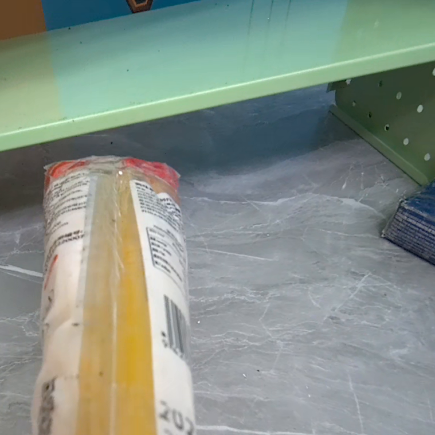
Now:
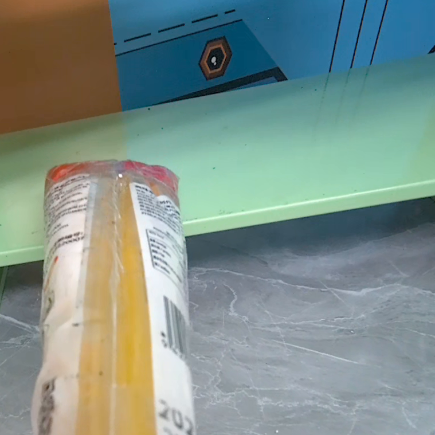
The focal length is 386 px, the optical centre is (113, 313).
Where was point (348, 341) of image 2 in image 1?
[264, 243]
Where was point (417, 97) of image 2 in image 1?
[317, 7]
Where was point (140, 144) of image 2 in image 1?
[62, 56]
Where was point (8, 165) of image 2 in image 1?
out of view
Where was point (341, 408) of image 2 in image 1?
[256, 298]
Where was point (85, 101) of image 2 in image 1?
[9, 33]
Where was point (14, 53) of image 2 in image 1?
out of view
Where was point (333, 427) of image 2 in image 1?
[249, 313]
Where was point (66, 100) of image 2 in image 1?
out of view
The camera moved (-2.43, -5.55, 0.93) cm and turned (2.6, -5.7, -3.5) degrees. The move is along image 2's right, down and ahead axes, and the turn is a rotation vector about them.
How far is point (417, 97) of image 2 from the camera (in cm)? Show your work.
Match in image 1: (317, 7)
Lens distortion: small, but non-square pixels can throw off triangulation
Depth by eye ≈ 31.0 cm
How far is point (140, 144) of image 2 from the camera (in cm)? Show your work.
Match in image 1: (62, 56)
Lens distortion: small, but non-square pixels can throw off triangulation
Depth by eye ≈ 33.1 cm
